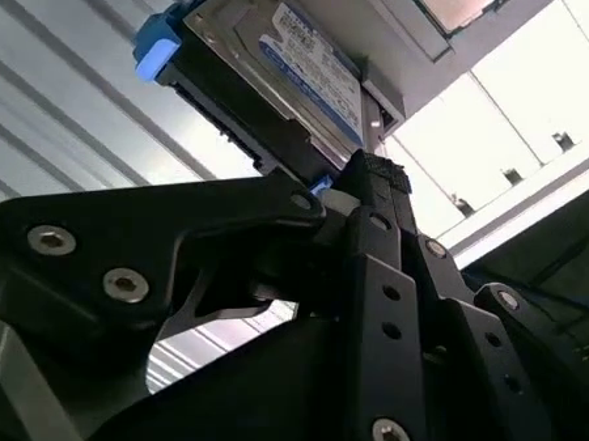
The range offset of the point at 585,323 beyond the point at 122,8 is 1099 millimeters.
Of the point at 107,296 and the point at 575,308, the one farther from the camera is the point at 575,308.
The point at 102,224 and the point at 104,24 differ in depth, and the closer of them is the point at 102,224.
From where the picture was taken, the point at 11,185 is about 394 millimeters away.
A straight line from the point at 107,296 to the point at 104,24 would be 295 millimeters long.
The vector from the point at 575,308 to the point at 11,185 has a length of 1362 millimeters.
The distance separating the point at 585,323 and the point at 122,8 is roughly 1502 millimeters.
